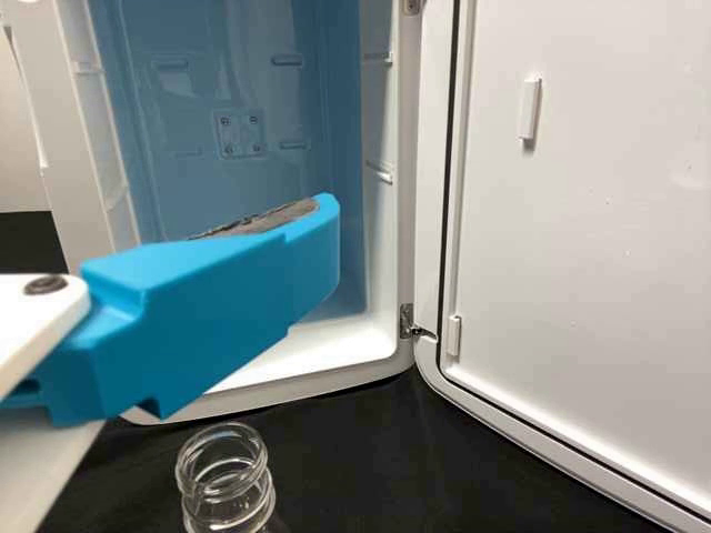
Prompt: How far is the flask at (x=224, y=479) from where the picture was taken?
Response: 19.5 cm or so.

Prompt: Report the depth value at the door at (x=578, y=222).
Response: 28.7 cm from the camera.

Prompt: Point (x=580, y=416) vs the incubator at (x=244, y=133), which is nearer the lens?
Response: Point (x=580, y=416) is closest.

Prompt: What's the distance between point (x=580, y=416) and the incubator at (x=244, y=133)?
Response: Approximately 39.9 cm.

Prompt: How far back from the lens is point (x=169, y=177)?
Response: The depth is 50.9 cm.

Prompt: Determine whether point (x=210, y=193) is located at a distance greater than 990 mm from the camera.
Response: No

